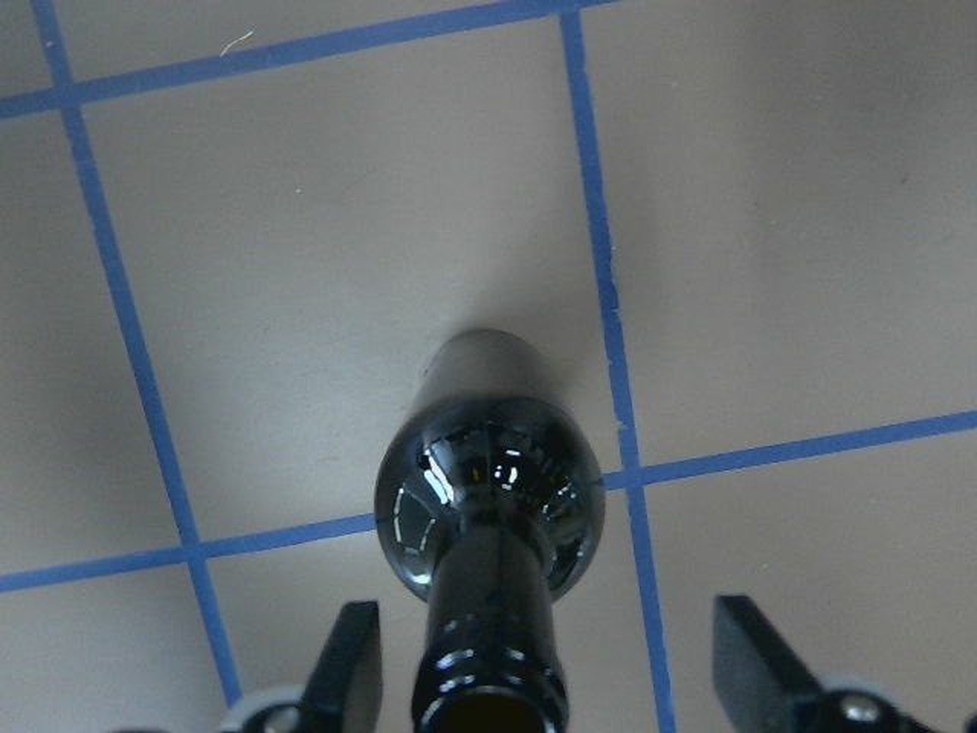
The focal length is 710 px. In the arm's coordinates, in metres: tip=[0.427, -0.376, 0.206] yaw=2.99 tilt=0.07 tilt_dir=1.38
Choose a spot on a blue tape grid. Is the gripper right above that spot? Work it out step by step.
Blue tape grid: at (69, 92)
Going straight down, the gripper lands at: (545, 627)
Offset right in the image: about -0.211 m
Offset up in the image: about 0.163 m
Image right, in the arm's axes = (cos(yaw), sin(yaw)) = (cos(2.99), sin(2.99)) = (-0.989, 0.151)
Image up, in the arm's axes = (-sin(yaw), cos(yaw)) = (-0.151, -0.989)
Move = offset right * image right + offset up * image up = -0.211 * (-0.989, 0.151) + 0.163 * (-0.151, -0.989) = (0.184, -0.193) m
Target = tip + move = (0.427, -0.376) + (0.184, -0.193) = (0.611, -0.569) m
Distance to move = sqrt(0.184^2 + (-0.193)^2) = 0.267 m
Lined up (within 0.02 m)? 0.267 >= 0.02, so no
